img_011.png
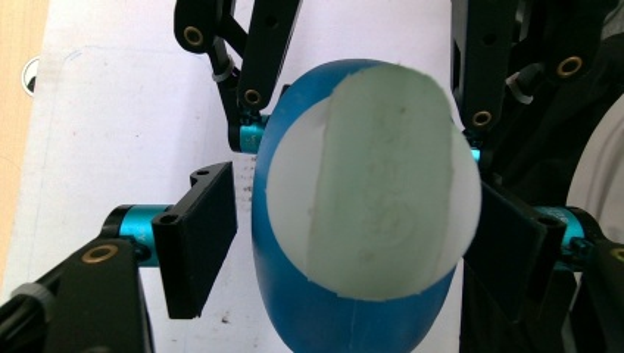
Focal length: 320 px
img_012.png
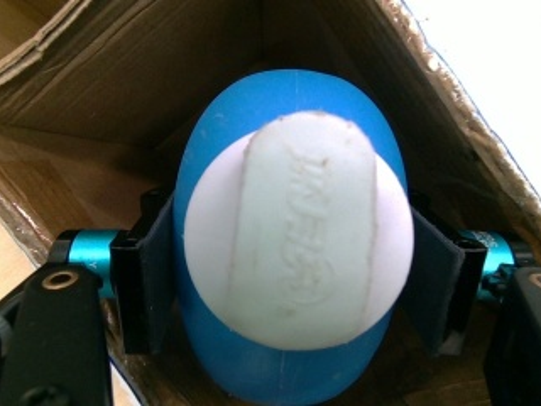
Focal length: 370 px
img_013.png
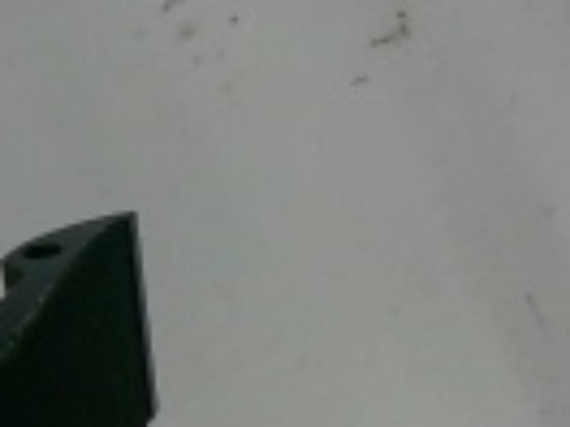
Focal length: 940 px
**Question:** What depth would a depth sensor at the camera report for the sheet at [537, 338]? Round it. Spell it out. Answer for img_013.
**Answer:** twenty-eight centimetres

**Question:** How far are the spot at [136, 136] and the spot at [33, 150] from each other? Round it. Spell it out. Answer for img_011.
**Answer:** twelve centimetres

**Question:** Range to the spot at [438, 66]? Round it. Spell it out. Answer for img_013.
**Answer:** twenty-nine centimetres

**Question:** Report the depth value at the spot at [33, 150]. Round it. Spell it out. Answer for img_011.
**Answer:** thirty-six centimetres

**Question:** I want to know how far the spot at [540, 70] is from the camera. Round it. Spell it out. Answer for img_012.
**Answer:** twenty-four centimetres

